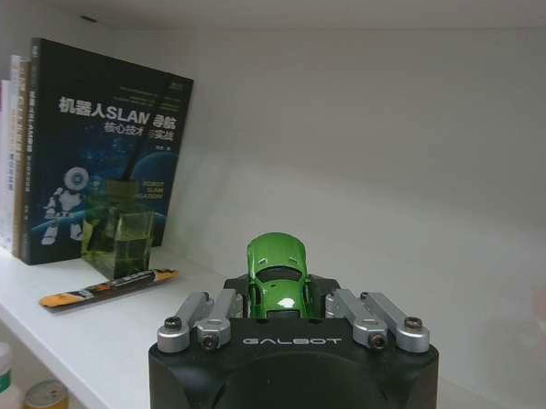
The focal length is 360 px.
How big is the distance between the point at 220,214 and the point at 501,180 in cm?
34.7

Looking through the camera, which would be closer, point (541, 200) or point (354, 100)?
point (541, 200)

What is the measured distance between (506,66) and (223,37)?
0.345 metres

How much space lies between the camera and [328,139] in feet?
1.385

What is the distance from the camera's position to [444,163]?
0.353m

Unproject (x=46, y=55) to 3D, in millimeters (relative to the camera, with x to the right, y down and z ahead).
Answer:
(-256, -169, 393)

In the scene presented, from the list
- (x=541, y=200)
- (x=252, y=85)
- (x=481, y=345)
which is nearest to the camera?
(x=541, y=200)

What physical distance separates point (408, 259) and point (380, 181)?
87 millimetres

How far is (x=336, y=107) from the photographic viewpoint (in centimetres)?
41.3

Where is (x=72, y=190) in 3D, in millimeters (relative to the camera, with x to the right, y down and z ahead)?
(-263, -18, 459)

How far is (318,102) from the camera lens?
1.398ft

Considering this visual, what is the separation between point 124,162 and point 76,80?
0.124m

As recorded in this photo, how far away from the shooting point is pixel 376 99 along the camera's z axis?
15.25 inches

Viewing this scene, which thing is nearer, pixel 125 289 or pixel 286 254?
pixel 286 254

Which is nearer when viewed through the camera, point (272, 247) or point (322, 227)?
point (272, 247)

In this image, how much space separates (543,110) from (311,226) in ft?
0.825

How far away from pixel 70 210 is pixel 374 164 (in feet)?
1.273

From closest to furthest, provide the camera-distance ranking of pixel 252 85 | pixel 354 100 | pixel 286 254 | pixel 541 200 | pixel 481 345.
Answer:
pixel 286 254 < pixel 541 200 < pixel 481 345 < pixel 354 100 < pixel 252 85

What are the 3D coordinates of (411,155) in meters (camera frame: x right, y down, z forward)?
(0.142, -0.051, 0.371)

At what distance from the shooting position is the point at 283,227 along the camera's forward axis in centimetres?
46.2

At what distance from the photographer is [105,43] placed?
1.998ft

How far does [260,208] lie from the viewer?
48.5 centimetres

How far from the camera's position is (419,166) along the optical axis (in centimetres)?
36.8
